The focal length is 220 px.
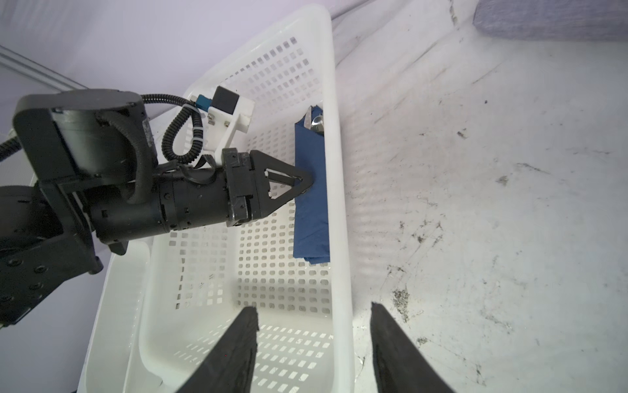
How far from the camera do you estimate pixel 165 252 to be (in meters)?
0.284

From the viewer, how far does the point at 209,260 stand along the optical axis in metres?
0.332

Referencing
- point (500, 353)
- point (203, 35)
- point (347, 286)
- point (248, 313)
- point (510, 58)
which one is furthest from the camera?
point (203, 35)

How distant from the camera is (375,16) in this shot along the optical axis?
317mm

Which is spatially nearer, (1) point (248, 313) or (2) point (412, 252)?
(1) point (248, 313)

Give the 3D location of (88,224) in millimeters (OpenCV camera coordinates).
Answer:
(-175, 25, 174)

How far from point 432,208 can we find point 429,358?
128mm

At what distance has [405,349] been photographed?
0.219ft

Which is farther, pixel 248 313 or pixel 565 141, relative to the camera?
pixel 565 141

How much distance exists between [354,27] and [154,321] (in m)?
0.458

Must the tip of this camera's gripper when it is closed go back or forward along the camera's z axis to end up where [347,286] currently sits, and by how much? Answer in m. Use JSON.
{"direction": "forward", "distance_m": 0.054}

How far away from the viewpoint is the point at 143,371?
33.8 centimetres

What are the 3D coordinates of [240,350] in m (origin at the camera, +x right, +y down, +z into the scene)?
(-0.024, 0.051, 0.075)

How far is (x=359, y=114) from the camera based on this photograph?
293 millimetres

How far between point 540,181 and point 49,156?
0.365 metres

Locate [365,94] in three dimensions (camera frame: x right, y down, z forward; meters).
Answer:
(0.073, -0.120, 0.296)

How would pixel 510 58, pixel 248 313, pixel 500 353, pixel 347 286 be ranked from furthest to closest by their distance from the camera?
pixel 510 58
pixel 500 353
pixel 347 286
pixel 248 313

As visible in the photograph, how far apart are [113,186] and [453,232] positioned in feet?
0.984

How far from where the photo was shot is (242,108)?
24.5 cm

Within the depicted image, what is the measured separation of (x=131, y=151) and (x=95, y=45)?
0.533 metres

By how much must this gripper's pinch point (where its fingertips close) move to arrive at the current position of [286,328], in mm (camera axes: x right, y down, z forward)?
(-28, 106, 171)

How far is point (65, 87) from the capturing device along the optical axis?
1.910 feet

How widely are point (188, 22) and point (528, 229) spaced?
57.5 cm

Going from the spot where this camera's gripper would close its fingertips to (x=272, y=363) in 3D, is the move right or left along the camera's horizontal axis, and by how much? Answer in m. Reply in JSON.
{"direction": "left", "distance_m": 0.034}

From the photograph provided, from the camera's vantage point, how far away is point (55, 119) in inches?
5.37

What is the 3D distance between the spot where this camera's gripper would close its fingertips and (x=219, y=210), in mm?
150

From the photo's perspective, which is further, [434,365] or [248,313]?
[434,365]
